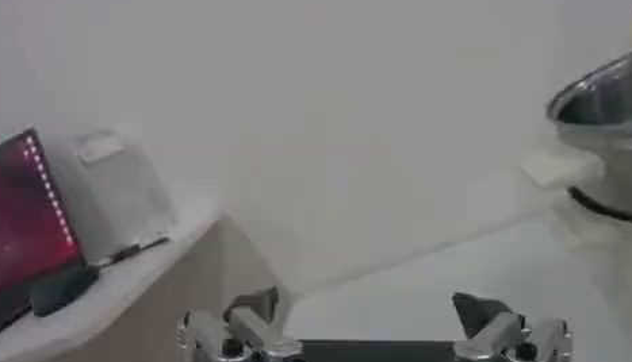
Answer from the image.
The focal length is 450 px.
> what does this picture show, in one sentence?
it's a slightly blurry view past an open gripper toward pale counters against a plain wall, with a red-faced object on the left and a shiny metal bowl-like thing on the right.
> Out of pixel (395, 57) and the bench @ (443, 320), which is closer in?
The bench @ (443, 320).
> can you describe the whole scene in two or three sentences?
an open two-finger gripper is at the bottom of the view, facing a plain pale wall and a white surface. on the left, a pale countertop holds a grey-white object and something with a dark red face and a row of light dots. on the right, a shiny metal bowl-like thing sits by a cream-coloured body, partly cut off by the edge.
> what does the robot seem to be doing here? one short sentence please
the gripper is open and empty over a white surface, so it's not clear what the task is.
